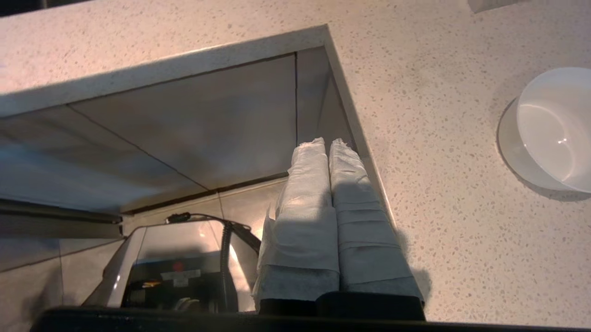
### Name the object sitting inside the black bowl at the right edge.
The bowl is white and looks empty.

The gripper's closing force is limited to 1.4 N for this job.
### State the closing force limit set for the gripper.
The gripper's closing force is limited to 1.4 N.

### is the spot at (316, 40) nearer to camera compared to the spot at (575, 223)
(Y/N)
N

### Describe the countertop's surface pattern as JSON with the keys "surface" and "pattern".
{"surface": "countertop", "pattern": "speckled"}

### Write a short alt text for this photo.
Wrapped gripper fingers over a speckled countertop

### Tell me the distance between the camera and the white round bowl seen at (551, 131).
approx. 30.0 cm

